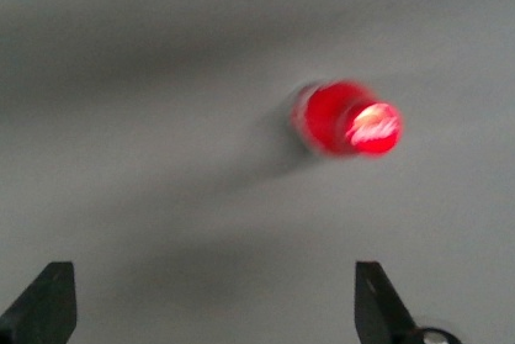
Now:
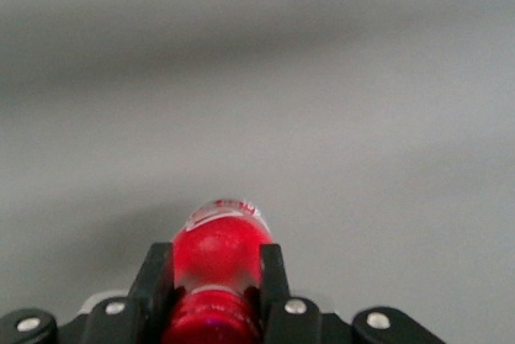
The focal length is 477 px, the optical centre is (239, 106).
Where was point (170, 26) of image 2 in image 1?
[47, 49]
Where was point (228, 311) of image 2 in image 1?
moved
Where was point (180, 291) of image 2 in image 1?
moved
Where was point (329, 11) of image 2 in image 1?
[237, 13]
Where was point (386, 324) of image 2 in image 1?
on the gripper
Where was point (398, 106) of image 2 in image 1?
hidden
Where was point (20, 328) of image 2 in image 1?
on the gripper
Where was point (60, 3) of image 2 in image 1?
out of view
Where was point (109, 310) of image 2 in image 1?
on the gripper
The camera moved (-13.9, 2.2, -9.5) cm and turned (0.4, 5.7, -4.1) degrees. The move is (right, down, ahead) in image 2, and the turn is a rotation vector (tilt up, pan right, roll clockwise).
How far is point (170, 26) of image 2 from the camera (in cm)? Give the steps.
In image 1: (47, 49)
Lens distortion: small
Corrected for the turn = (47, 49) rotated by (-0.4, -5.7, 4.1) degrees = (-6, 34)
Disparity in x = -6 - 170 = -176 px
Pixels from centre = -6 - 239 = -245 px
Depth = (focal length · move right - pixels from centre · move ahead) / disparity = (477 · (-13.9) - (-245) · (-9.5)) / (-176) = (-6630.3 - 2327.5) / (-176) = -8957.8 / (-176) = 50.9 cm
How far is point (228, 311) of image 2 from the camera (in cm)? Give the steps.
In image 1: it moved, so can't triangulate
Estimated depth ≈ 11.5 cm
